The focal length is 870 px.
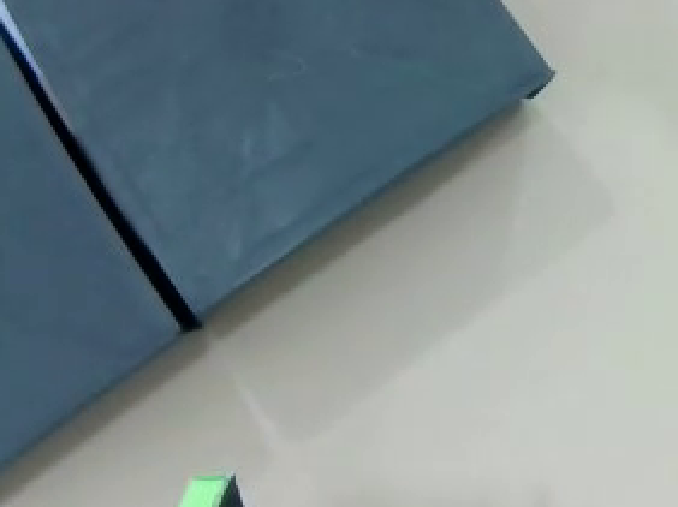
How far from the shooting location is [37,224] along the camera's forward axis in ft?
1.346

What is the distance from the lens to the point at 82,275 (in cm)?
40.8

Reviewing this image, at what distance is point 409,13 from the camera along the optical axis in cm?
42.3

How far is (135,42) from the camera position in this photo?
1.379 ft

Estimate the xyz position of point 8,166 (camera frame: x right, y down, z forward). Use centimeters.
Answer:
(-16.5, -4.1, 41.2)

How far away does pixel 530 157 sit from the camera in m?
0.475

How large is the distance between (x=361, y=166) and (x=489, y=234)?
3.60 inches

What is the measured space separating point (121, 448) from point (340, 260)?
157 millimetres

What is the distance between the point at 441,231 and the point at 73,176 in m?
0.195

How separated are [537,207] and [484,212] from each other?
2.9cm

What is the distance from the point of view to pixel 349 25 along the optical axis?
0.422 m

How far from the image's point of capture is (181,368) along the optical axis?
18.30 inches

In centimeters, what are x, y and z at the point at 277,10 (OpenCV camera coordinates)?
(-3.2, -12.0, 42.3)

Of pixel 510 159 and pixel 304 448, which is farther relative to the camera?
pixel 510 159

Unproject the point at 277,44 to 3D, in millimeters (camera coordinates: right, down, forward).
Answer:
(-32, -102, 421)

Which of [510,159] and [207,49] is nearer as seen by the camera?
[207,49]

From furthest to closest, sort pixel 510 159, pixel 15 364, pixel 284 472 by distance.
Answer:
pixel 510 159 > pixel 284 472 > pixel 15 364

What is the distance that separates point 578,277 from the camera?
1.479ft

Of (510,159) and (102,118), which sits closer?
(102,118)

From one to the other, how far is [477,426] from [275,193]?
155 millimetres

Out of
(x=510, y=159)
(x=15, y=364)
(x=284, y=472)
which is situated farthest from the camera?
(x=510, y=159)

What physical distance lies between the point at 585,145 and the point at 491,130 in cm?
5.4

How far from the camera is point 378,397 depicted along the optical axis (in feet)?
1.465
